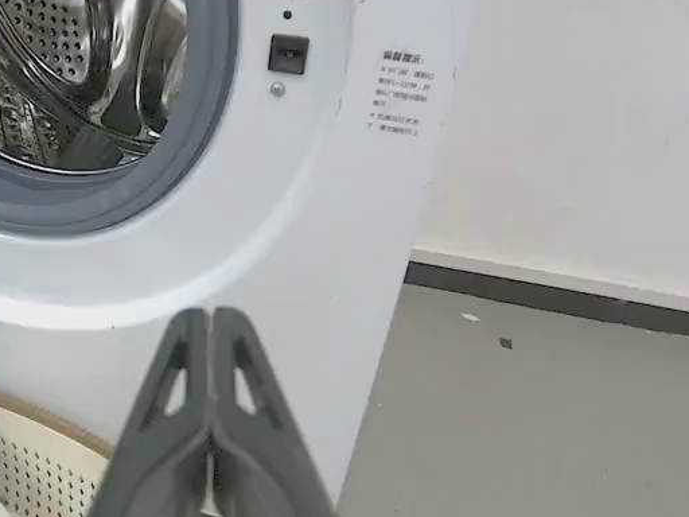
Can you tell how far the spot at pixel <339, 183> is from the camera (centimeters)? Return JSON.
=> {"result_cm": 42.6}
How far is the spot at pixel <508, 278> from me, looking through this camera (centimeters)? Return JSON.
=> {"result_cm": 104.6}
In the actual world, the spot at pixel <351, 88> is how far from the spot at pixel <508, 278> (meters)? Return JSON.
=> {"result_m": 0.704}
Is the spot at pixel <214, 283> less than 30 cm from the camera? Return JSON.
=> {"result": false}
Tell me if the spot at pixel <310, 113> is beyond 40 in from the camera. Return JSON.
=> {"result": false}
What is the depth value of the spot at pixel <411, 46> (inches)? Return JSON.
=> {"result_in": 15.0}
